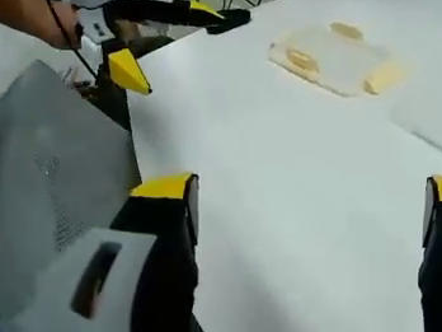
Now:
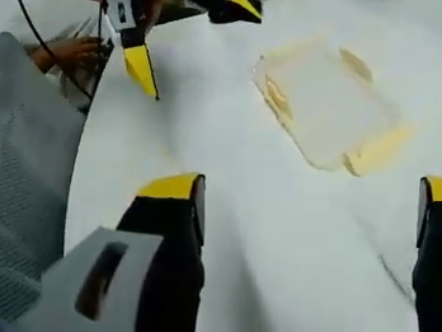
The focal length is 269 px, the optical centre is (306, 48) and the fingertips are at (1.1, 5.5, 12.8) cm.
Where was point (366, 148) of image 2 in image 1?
[376, 77]
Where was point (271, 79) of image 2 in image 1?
[293, 50]
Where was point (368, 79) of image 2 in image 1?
[360, 38]
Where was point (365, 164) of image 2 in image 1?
[379, 85]
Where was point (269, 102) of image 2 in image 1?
[292, 69]
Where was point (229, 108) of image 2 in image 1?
[258, 83]
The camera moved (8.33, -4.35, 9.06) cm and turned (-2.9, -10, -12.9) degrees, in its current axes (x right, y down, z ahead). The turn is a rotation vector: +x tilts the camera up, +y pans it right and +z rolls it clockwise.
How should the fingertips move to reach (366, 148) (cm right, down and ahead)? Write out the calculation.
Match in image 1: (376, 77)
Lens distortion: too large to triangulate
Depth ≈ 22.4 cm
Right of the camera ≈ 5.4 cm
Down from the camera ≈ 8.9 cm
From the fingertips = (right, down, depth) − fingertips = (5.4, 8.9, 22.4) − (1.1, 5.5, 12.8) = (4.3, 3.4, 9.6) cm
If I closed now, would that point be between the fingertips? no
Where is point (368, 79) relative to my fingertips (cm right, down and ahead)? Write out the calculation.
Match in image 1: (360, 38)
Lens distortion: small
Without the rotation = (360, 38) rotated by (2.9, 10, 12.9) degrees = (413, 42)
Parallax in x = 413 − 368 = 45 px
Pixels from centre = 413 − 306 = 107 px
Depth = (focal length × move right − pixels from centre × move ahead) ÷ parallax = (269 × 8.33 − 107 × 9.06) ÷ 45 = (2240.77 − 969.42) ÷ 45 = 1271.35 ÷ 45 = 28.3 cm
Right of the camera ≈ 6.7 cm
Down from the camera ≈ 3.3 cm
From the fingertips = (right, down, depth) − fingertips = (6.7, 3.3, 28.3) − (1.1, 5.5, 12.8) = (5.6, -2.2, 15.5) cm
If I closed now, would that point be between the fingertips? no
